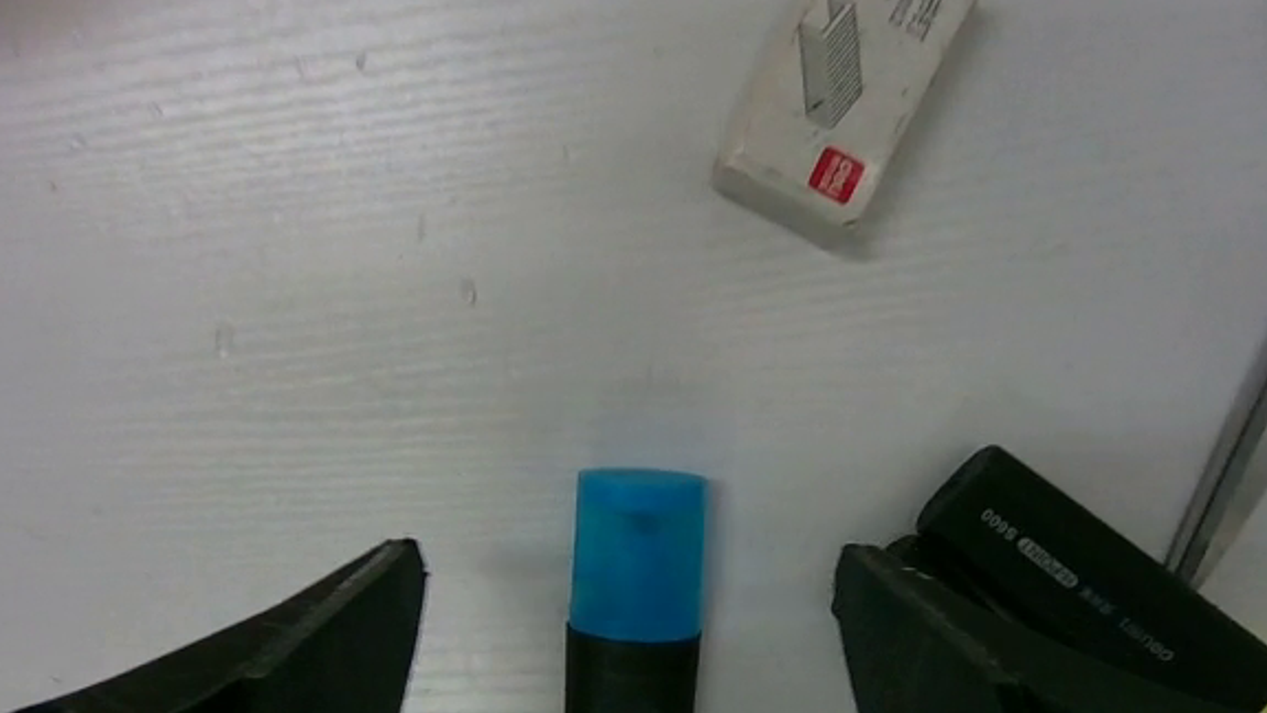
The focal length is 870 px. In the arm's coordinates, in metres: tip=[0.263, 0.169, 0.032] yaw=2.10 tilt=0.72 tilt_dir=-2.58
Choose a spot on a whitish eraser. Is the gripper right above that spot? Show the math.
Whitish eraser: pixel (845, 71)
Where the gripper would land: (630, 532)
Gap right in the image ≈ 0.040 m
Gap up in the image ≈ 0.086 m
Image right, in the arm's axes = (cos(yaw), sin(yaw)) = (cos(2.10), sin(2.10)) = (-0.505, 0.863)
Image up, in the arm's axes = (-sin(yaw), cos(yaw)) = (-0.863, -0.505)
Move = gap right × image right + gap up × image up = 0.040 × (-0.505, 0.863) + 0.086 × (-0.863, -0.505) = (-0.094, -0.009) m
Goal = tip + move = (0.263, 0.169) + (-0.094, -0.009) = (0.169, 0.160) m
Length of the move = √((-0.094)² + (-0.009)²) = 0.094 m
Lined up (within 0.02 m)? 0.094 ≥ 0.02, so no
